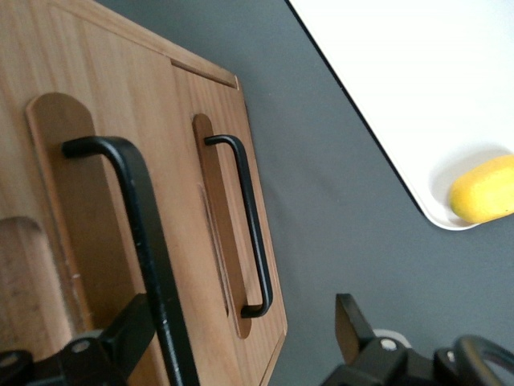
1. The yellow fruit located at (480, 193) relative to the end effector axis, up/down, as seen from the wrist camera?
Up: 36 mm.
2. If the hand keeps moving straight where it points, how far until the fingertips are level with the yellow fruit located at (480, 193)?
138 mm.
3. Sideways move to line up with the yellow fruit located at (480, 193), please.
Right: 214 mm.
